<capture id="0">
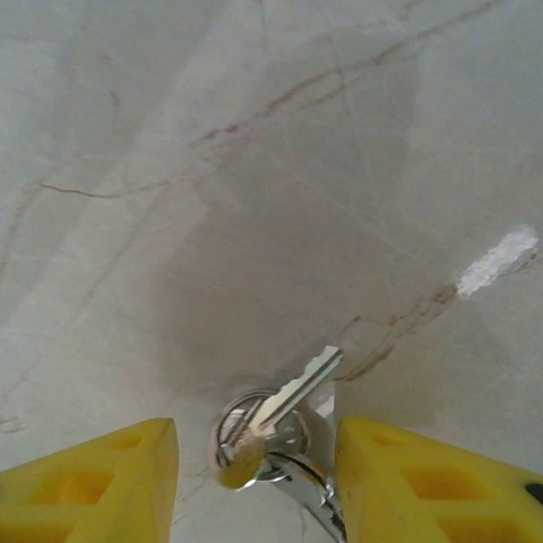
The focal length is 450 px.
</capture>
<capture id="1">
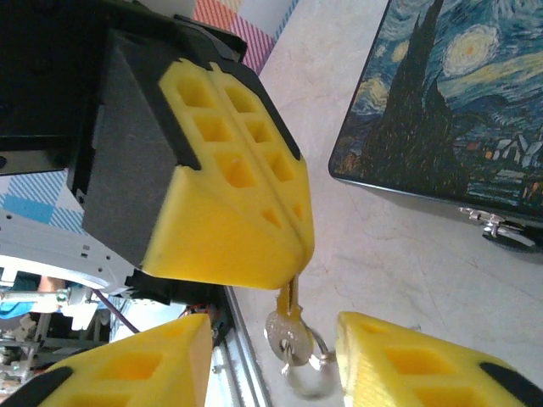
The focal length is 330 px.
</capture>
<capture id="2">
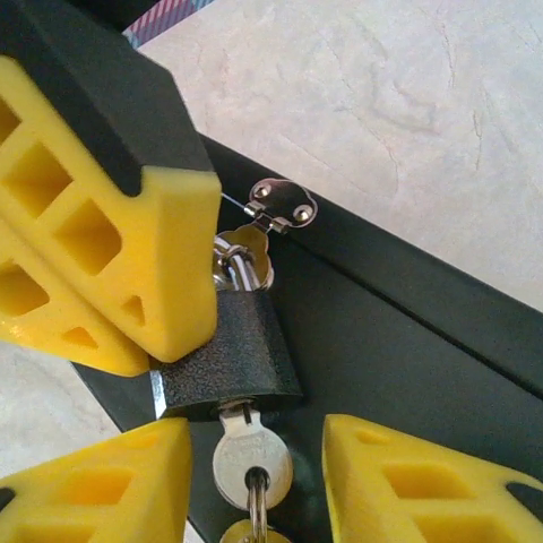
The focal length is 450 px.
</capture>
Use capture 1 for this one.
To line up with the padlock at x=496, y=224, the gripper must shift right.
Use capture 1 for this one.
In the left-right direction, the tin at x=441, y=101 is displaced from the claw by 0.102 meters to the right.
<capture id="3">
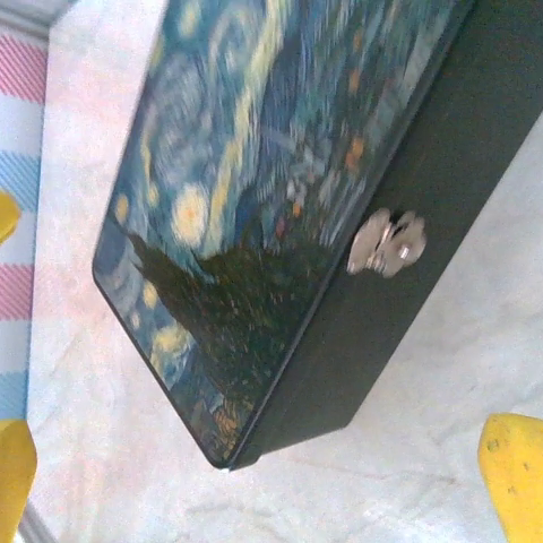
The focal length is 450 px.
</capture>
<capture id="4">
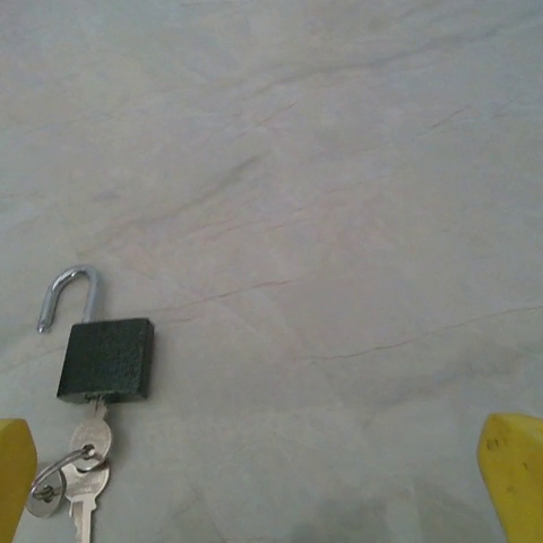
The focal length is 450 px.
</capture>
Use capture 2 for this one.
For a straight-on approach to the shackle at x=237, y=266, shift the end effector 0.005 meters to the left and 0.023 meters up.
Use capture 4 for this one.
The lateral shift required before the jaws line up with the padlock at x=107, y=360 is 0.051 meters to the left.
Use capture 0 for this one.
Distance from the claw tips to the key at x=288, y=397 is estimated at 0.013 meters.
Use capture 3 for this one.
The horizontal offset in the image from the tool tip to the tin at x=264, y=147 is 0.004 meters to the right.
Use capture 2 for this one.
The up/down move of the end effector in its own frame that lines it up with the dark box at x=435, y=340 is 0.017 meters up.
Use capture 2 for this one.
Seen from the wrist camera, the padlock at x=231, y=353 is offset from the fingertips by 0.005 meters to the left.
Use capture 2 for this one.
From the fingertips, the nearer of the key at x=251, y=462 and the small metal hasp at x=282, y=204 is the key.
